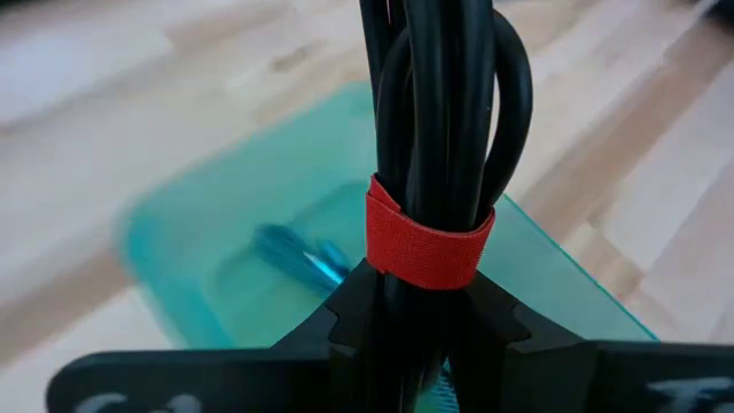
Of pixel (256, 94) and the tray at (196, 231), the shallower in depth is the tray at (196, 231).
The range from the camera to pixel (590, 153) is 25 centimetres.
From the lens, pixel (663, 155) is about 26 centimetres away.
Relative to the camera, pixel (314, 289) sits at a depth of 19 centimetres.
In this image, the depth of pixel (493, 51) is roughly 6 centimetres.
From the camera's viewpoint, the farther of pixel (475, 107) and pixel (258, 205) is pixel (258, 205).
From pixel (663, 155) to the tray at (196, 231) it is 31 centimetres.
